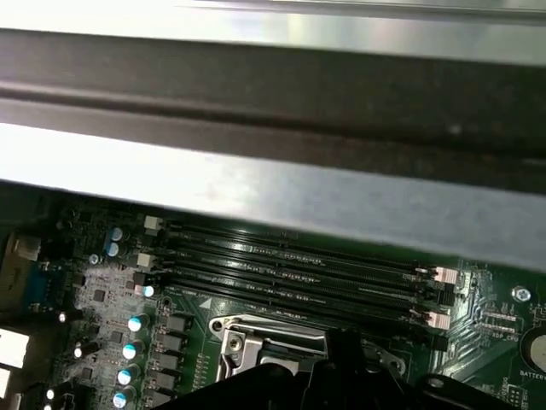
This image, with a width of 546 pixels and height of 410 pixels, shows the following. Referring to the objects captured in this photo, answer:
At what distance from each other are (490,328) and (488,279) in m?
0.023

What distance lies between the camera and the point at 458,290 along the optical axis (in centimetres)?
16.6

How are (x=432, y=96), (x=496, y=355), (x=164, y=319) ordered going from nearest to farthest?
(x=432, y=96) → (x=496, y=355) → (x=164, y=319)

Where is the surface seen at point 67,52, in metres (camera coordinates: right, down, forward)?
(-0.024, -0.019, 0.039)

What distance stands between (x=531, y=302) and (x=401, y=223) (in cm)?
17.5

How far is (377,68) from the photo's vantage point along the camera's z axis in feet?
0.106

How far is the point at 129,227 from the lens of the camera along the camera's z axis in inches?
7.83

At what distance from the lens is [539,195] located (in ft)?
0.099

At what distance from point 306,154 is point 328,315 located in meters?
0.153

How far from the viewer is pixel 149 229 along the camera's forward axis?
183mm

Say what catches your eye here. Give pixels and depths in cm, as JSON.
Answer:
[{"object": "cpu cover", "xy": [235, 342], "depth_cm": 17.7}]

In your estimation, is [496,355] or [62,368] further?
[62,368]

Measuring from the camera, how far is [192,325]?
186mm

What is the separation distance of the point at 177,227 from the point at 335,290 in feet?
0.304

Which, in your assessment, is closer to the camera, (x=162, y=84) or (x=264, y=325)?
(x=162, y=84)

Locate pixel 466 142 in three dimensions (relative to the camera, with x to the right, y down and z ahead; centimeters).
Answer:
(1.8, -0.6, 3.1)

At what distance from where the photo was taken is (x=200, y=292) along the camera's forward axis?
0.187m

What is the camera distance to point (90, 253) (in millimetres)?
202
